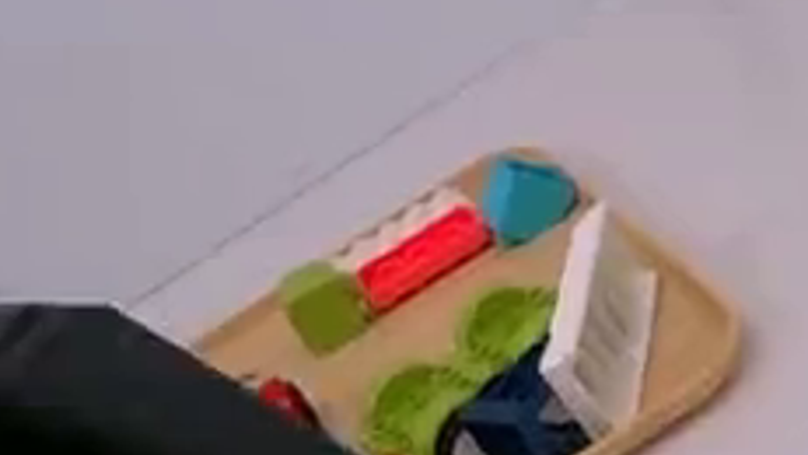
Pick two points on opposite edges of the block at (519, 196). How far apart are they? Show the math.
True span ≈ 4.1 cm
Edges: (485, 216), (564, 171)
Span in the image = √((564 − 485)² + (216 − 171)²) = 91 px
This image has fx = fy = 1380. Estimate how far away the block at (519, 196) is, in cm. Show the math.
Depth = focal length × true span ÷ span in the image = 1380 × 4.1 ÷ 91 = 62.2 cm
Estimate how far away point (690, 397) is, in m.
0.472
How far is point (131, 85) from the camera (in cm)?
75.4
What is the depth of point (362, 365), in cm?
60.9
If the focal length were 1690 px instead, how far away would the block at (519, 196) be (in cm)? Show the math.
Depth = focal length × true span ÷ span in the image = 1690 × 4.1 ÷ 91 = 76.1 cm
